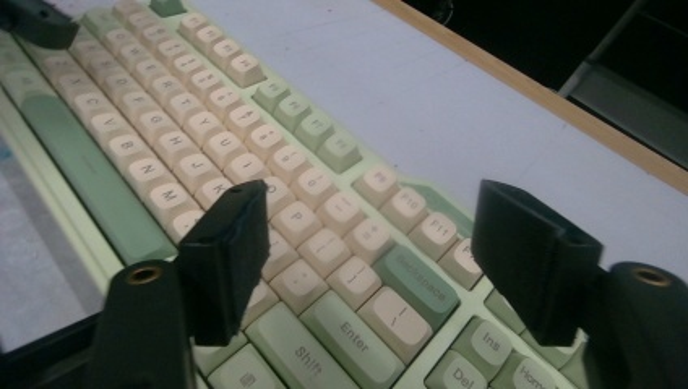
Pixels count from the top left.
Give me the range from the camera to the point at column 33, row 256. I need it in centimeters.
It's 15.3cm away.
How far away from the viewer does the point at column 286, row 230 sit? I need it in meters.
Maybe 0.156m.
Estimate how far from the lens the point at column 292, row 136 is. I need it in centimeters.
About 19.5cm from the camera.
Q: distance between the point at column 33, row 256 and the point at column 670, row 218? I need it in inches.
I'd say 16.3in.
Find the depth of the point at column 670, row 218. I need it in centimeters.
27.6cm, roughly.
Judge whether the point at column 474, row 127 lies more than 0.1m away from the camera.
yes
